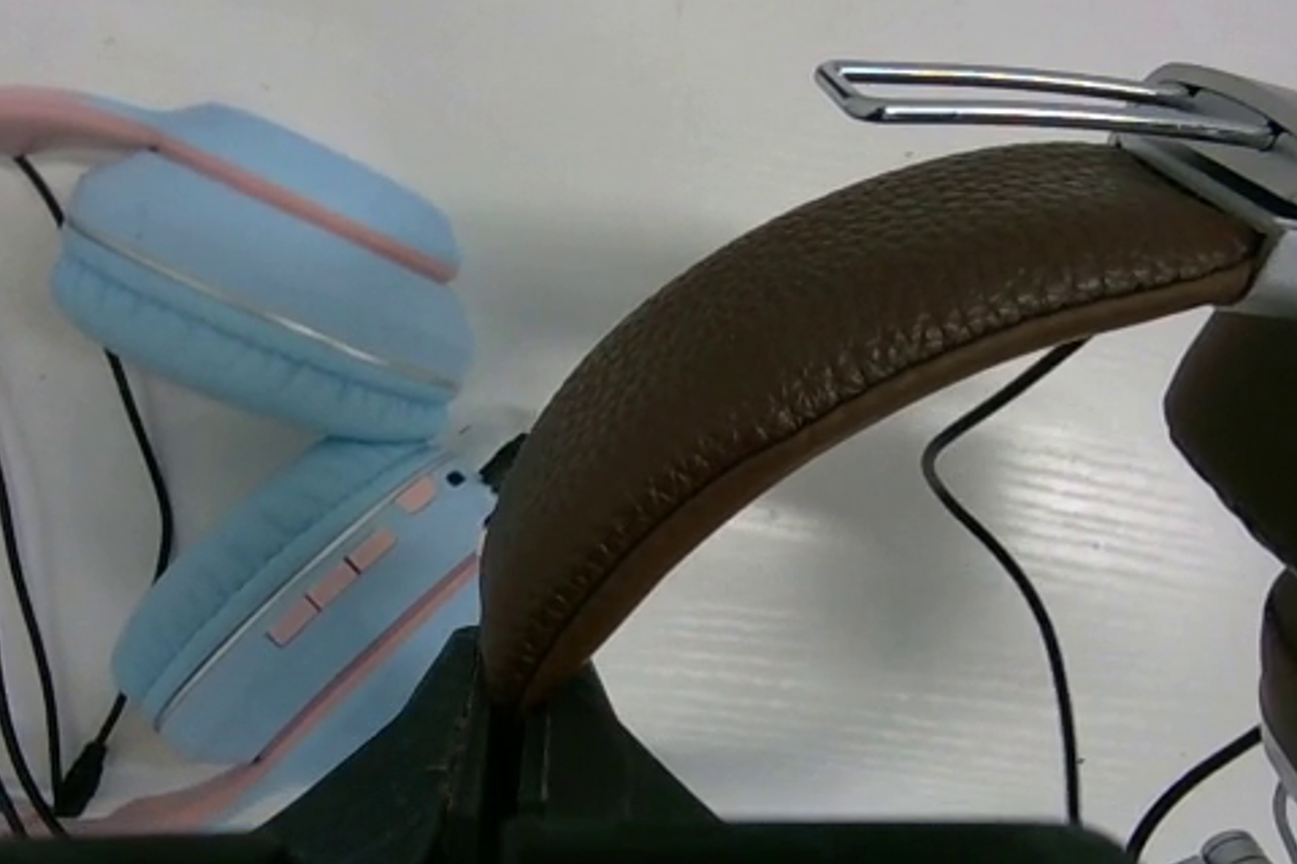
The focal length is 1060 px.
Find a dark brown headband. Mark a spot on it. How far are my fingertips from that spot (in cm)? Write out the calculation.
Where the fingertips would meet: at (525, 653), depth ≈ 14.9 cm
Dark brown headband: at (832, 331), depth ≈ 9.3 cm
Forward = object depth − fingertip depth = 9.3 − 14.9 = -5.6 cm
Right of the fingertips ≈ 2.9 cm
Down from the fingertips ≈ -3.5 cm
Distance = √(forward² + right² + down²) = √((-5.6)² + 2.9² + (-3.5)²) = 7.2 cm
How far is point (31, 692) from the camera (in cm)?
27.8
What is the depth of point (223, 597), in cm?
20.4
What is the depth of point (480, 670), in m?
0.12
